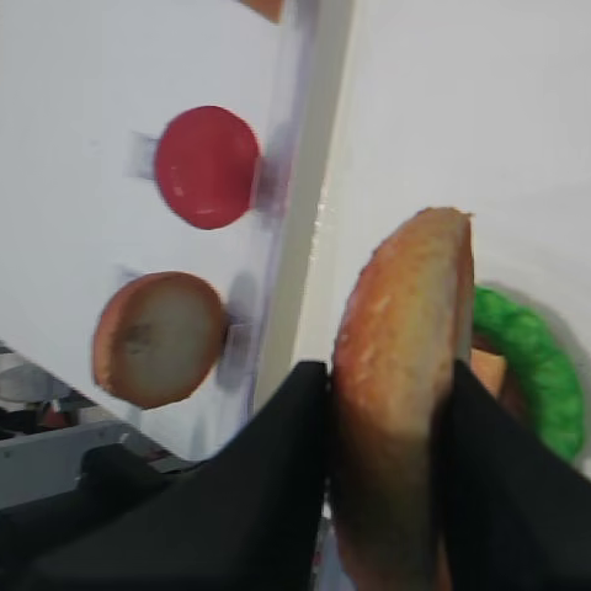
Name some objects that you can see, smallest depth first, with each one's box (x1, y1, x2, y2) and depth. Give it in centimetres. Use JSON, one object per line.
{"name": "brown bread roll", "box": [331, 208, 474, 591], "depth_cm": 10.1}
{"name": "green ring", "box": [473, 287, 585, 462], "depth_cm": 29.5}
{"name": "red round object", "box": [154, 106, 260, 229], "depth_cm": 38.1}
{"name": "brown bread roll", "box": [92, 272, 227, 409], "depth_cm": 39.3}

